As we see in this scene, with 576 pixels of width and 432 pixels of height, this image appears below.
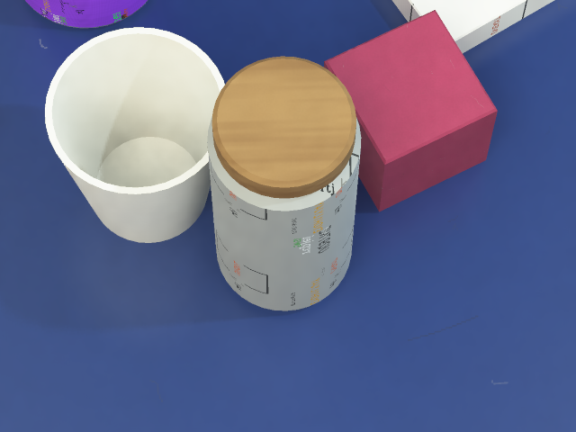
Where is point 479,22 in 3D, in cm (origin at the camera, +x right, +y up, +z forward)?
(9.0, 9.1, 95.2)

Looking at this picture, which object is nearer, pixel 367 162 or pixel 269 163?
pixel 269 163

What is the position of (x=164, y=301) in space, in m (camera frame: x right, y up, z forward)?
(-0.057, -0.039, 0.921)

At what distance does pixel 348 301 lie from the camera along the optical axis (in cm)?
92.1

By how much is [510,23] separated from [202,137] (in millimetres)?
166

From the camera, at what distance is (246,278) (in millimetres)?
888

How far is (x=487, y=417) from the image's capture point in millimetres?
901

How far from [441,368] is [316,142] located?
164mm

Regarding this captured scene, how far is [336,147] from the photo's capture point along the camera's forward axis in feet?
2.596

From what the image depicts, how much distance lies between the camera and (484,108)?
89.5cm

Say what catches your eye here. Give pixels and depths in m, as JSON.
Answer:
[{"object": "cup", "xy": [137, 129], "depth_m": 0.941}]

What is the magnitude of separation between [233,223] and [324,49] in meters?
0.161

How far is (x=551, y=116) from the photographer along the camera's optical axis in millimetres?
957

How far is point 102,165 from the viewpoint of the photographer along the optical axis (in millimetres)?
942

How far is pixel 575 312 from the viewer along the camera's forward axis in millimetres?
920

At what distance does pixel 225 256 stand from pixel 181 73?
0.083 m

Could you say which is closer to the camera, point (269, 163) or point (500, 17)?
point (269, 163)

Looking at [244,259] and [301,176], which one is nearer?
[301,176]
